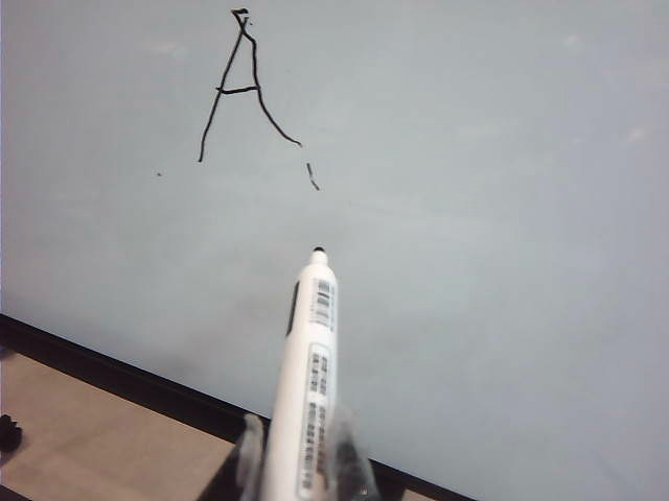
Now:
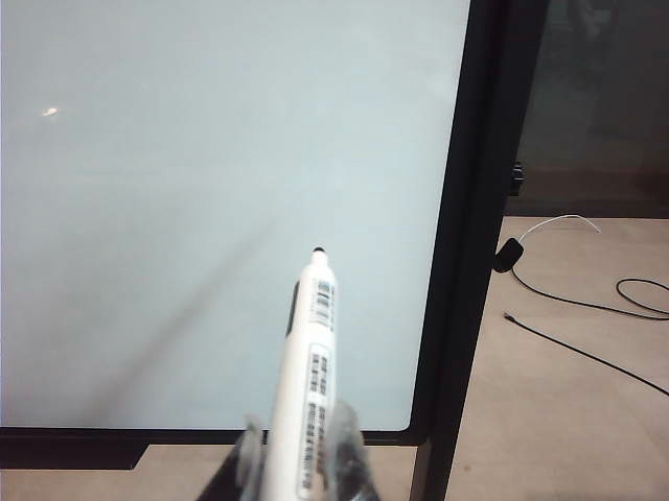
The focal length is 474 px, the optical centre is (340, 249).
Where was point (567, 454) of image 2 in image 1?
out of view
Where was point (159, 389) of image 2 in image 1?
[442, 443]
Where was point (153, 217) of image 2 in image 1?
[502, 290]
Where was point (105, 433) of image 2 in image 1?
[377, 464]
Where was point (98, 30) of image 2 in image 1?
[521, 122]
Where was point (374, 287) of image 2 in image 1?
out of view
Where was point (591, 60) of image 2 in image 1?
out of view
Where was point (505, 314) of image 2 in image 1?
out of view
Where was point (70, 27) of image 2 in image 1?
[495, 116]
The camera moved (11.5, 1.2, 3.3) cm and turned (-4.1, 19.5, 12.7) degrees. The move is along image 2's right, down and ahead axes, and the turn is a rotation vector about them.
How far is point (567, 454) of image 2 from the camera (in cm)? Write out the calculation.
Same point in image 1: out of view, so can't triangulate
Depth ≈ 121.4 cm
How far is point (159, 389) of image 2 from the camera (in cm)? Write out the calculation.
Same point in image 1: (442, 443)
Lens distortion: small
Without the rotation = (442, 443) rotated by (4.1, -19.5, -12.7) degrees = (314, 392)
Parallax in x = 314 - 159 = 155 px
Pixels from centre = 314 - 340 = -26 px
Depth = (focal length * move right - pixels from centre * move ahead) / parallax = (474 * 11.5 - (-26) * 3.3) / 155 = (5451 - (-85.8)) / 155 = 5536.8 / 155 = 35.7 cm
